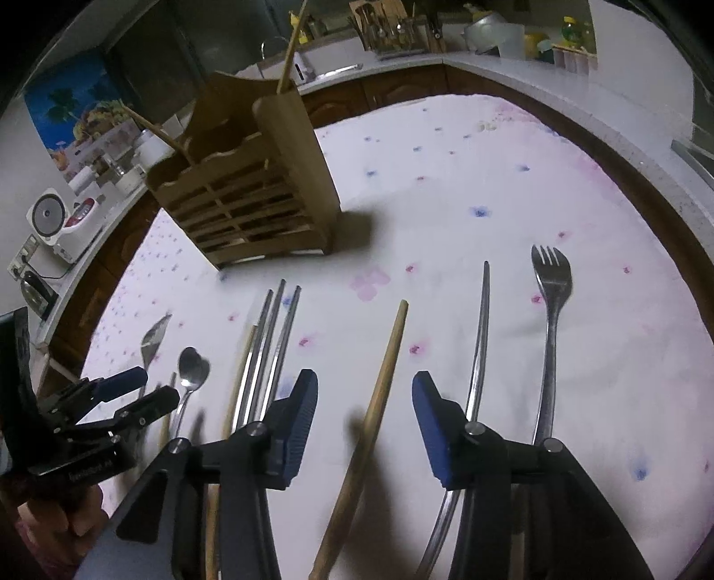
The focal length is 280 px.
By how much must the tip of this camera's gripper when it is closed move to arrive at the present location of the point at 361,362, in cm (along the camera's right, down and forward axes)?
(-0.2, -0.3, 3.3)

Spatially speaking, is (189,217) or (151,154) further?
(151,154)

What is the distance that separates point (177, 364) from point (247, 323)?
8.7cm

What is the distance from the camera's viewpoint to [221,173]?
0.554 feet

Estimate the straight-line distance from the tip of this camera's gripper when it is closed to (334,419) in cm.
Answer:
3.6

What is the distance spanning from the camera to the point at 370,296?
0.189 meters

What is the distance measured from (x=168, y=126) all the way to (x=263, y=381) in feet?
7.125

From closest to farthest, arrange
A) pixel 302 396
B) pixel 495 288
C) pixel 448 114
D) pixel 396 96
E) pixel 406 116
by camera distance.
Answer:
pixel 302 396, pixel 495 288, pixel 448 114, pixel 406 116, pixel 396 96

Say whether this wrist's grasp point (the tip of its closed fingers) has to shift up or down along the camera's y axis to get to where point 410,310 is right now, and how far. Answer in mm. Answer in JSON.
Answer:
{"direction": "up", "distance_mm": 34}

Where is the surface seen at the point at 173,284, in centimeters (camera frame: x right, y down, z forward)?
(-23.9, -2.8, 28.9)

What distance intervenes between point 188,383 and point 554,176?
39.0 centimetres

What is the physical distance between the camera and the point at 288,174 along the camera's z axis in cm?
17.0

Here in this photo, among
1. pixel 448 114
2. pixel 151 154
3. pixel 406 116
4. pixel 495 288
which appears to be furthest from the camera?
pixel 151 154

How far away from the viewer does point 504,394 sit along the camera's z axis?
12.5cm

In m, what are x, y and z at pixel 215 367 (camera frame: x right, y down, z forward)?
(-0.116, 0.049, 0.192)

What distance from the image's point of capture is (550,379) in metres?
0.120

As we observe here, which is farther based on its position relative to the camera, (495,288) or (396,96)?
(396,96)

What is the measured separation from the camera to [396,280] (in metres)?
0.190

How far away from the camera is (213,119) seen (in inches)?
7.15

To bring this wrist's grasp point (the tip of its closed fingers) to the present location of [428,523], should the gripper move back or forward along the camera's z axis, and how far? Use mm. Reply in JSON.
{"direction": "back", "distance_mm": 30}

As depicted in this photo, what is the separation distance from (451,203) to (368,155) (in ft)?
0.534

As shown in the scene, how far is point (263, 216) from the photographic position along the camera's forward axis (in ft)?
0.670

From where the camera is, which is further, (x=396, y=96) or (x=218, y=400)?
(x=396, y=96)

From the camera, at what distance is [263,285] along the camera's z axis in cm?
23.0

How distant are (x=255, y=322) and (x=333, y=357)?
0.258 feet

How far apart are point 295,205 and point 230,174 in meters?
0.057

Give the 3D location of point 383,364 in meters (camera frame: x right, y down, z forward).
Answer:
(0.013, 0.034, 0.157)
